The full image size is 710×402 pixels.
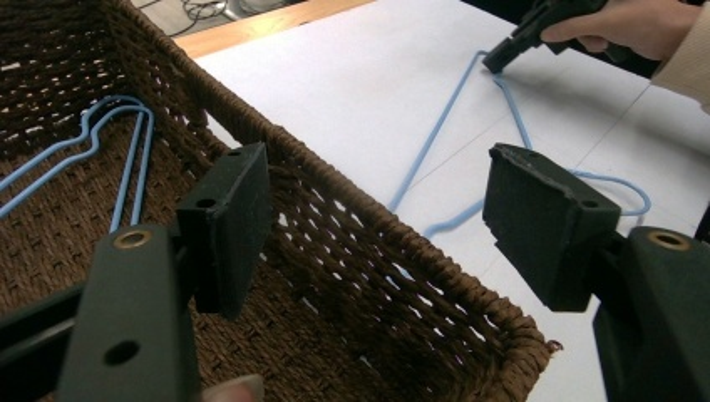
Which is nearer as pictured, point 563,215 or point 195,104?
point 563,215

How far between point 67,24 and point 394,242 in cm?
31.3

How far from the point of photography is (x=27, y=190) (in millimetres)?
252

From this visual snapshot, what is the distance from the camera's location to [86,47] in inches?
11.73

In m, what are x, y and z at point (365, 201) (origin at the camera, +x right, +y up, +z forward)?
(0.005, 0.000, 0.152)

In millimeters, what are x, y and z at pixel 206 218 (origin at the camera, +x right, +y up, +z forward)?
(-30, -4, 74)

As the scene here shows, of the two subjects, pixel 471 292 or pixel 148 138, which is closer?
pixel 471 292

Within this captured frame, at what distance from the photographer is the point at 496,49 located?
1.456 feet

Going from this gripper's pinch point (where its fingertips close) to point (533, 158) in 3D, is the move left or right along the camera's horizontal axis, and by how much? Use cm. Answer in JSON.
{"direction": "right", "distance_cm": 4.5}

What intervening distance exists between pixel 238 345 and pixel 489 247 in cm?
19.7

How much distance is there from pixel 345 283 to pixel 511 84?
0.383m

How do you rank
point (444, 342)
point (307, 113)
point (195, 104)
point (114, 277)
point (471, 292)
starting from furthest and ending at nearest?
point (307, 113) → point (195, 104) → point (444, 342) → point (471, 292) → point (114, 277)

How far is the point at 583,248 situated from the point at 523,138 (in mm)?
339

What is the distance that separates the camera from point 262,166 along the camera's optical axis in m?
0.105

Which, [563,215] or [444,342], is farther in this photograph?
[444,342]

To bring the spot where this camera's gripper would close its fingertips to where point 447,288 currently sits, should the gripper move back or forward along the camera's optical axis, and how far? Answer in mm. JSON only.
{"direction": "forward", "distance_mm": 26}

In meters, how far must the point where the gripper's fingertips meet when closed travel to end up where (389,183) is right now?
0.216

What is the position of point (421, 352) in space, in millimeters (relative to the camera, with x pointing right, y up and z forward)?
(30, -69, 166)

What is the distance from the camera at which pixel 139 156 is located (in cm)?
30.7

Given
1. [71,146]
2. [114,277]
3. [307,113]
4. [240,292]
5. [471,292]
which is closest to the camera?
[114,277]

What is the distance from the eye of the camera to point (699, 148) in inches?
15.79

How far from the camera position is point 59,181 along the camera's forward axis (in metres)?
0.282

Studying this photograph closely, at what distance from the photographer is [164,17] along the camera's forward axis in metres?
1.826

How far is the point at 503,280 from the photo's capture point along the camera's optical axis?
269 millimetres

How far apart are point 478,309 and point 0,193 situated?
0.342 meters

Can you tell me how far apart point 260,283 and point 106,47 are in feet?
0.809

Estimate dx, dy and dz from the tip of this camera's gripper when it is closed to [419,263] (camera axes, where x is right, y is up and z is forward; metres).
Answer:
(0.020, -0.029, 0.033)
